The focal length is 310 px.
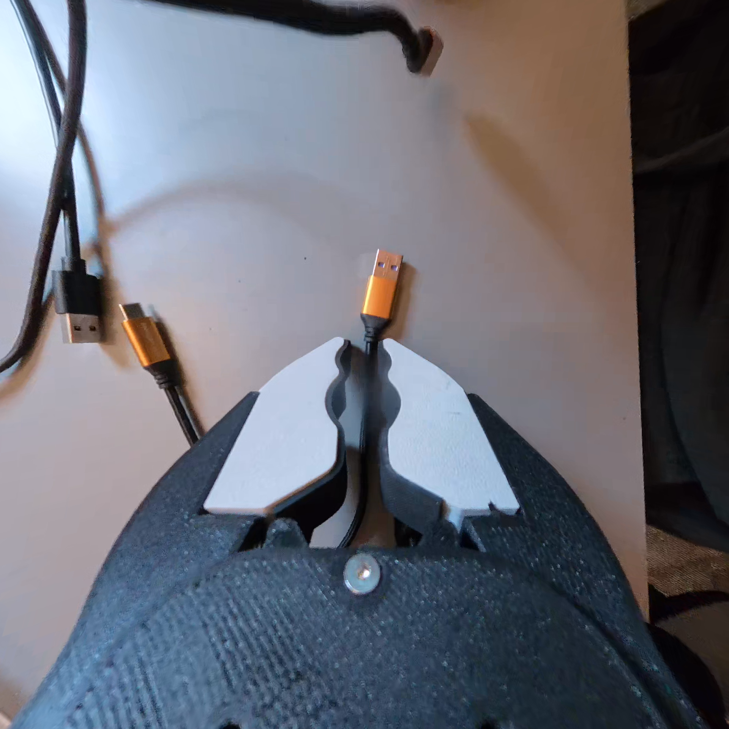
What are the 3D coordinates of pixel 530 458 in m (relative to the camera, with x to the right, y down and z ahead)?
(0.040, 0.023, 0.075)

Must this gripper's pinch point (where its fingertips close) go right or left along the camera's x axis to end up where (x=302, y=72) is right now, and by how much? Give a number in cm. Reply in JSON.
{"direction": "left", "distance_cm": 2.8}

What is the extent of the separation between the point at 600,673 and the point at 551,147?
18.7 cm

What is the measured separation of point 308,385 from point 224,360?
6.8 centimetres

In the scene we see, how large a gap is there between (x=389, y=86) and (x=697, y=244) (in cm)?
15.5

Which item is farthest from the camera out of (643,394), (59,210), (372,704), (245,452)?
(643,394)

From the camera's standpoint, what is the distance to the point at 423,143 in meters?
0.142

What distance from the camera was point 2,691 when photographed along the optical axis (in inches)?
5.91

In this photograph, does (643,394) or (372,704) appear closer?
(372,704)

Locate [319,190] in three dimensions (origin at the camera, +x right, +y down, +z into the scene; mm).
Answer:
(-21, -80, 141)

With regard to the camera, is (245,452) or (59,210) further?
(59,210)

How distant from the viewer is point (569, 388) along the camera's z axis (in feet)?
0.508

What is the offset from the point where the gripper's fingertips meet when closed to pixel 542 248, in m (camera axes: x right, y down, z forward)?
(0.087, -0.047, 0.004)

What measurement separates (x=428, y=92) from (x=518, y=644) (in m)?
0.190

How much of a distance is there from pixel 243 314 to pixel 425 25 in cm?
15.4

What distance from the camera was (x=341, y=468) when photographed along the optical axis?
7.2 centimetres

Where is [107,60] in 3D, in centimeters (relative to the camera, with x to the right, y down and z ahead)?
(-11.0, -13.0, 13.1)

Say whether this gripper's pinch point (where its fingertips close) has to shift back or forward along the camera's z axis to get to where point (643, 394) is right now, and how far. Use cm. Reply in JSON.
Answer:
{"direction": "forward", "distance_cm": 1.9}

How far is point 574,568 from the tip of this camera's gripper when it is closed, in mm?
108

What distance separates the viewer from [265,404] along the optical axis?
0.296 feet

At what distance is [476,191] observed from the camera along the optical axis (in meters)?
0.145

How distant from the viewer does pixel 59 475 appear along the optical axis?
0.144m

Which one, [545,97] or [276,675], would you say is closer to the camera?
[276,675]

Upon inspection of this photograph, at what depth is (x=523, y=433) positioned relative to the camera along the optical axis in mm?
156

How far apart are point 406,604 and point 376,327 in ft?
0.363

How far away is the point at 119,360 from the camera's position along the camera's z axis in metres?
0.142

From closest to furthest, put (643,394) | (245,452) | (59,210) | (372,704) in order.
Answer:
(372,704)
(245,452)
(59,210)
(643,394)
